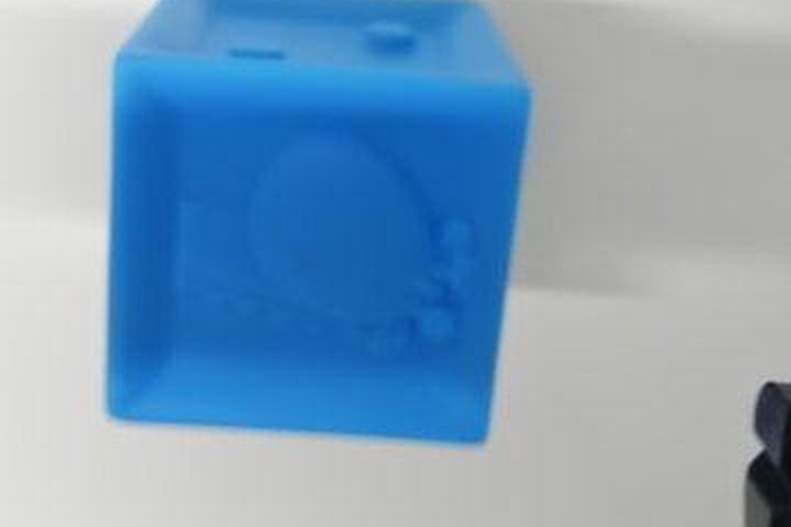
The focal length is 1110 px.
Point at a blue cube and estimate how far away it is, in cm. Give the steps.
Position in the image: (319, 152)
Opposite edges: (113, 197), (512, 223)
Size in pixels = sqrt((512 - 113)^2 + (223 - 197)^2) = 400 px
Actual size ≈ 5.2 cm
Depth = focal length * actual size / size in pixels = 1110 * 5.2 / 400 = 14.4 cm
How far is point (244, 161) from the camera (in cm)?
14.3
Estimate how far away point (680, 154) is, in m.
0.197
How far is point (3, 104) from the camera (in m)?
0.195
